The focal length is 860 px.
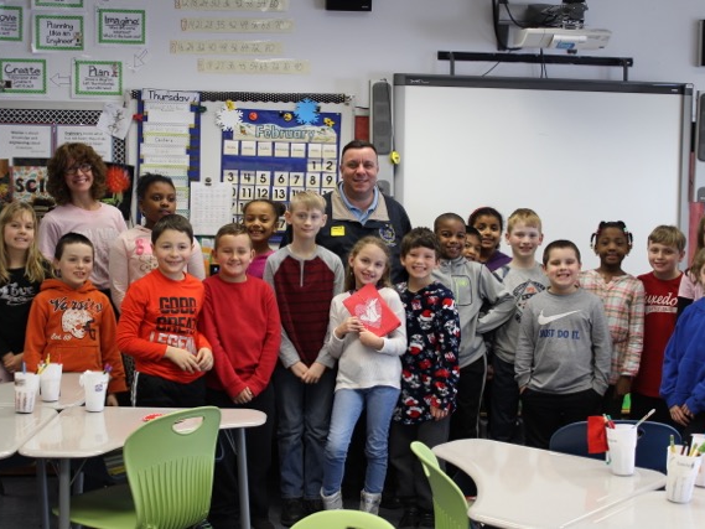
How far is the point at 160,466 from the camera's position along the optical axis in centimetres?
267

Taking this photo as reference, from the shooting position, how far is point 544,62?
5.57 meters

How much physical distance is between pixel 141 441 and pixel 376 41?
353 centimetres

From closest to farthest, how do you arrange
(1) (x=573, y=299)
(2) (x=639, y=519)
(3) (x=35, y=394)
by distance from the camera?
1. (2) (x=639, y=519)
2. (3) (x=35, y=394)
3. (1) (x=573, y=299)

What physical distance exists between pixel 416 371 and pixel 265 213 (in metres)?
1.12

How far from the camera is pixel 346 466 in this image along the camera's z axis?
4.19 metres

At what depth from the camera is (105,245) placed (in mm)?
4234

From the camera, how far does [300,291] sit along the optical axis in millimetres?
3797

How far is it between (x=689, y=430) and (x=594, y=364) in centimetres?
47

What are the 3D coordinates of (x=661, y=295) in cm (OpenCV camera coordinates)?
(144, 14, 402)

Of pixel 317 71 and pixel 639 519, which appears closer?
pixel 639 519

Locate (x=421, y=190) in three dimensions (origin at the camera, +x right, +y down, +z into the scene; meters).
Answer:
(0.44, -0.47, 5.43)

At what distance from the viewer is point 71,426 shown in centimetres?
287

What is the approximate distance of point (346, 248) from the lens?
399cm

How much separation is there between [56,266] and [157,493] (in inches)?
59.5

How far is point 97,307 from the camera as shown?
12.4ft

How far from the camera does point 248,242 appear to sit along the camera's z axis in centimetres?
365

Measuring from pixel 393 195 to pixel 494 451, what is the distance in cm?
290

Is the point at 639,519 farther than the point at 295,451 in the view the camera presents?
No

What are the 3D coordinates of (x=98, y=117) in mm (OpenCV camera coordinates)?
(-1554, -902, 5284)

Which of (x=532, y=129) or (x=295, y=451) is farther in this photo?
(x=532, y=129)

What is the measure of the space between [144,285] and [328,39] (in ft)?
8.27

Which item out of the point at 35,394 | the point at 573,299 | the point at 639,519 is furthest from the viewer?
the point at 573,299
